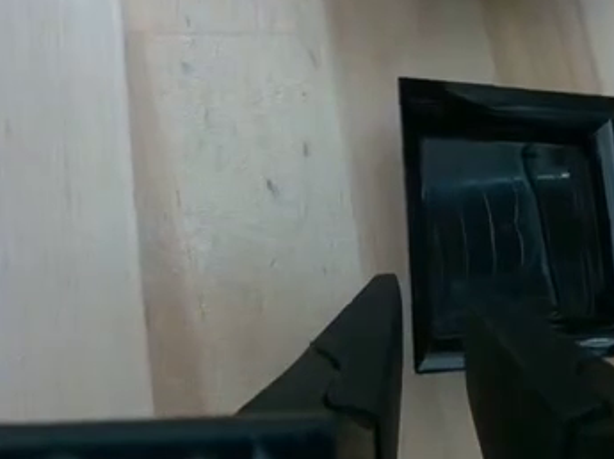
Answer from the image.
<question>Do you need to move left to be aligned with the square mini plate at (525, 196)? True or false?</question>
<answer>False</answer>
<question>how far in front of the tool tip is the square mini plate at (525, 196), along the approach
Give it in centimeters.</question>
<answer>3.3 cm in the pointing direction.</answer>
